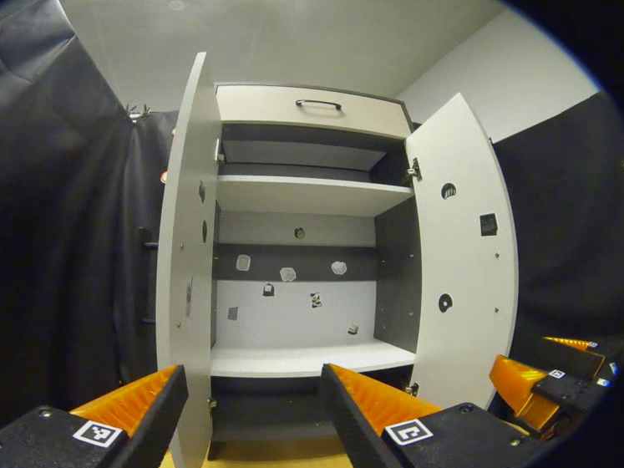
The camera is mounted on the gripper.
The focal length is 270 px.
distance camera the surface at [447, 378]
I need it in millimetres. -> 239 millimetres
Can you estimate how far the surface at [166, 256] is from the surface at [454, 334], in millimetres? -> 296 millimetres
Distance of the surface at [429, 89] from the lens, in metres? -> 0.880 metres
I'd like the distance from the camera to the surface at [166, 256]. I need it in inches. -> 5.5 inches
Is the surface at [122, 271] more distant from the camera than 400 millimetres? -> Yes
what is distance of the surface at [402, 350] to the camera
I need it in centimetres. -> 35.1 centimetres
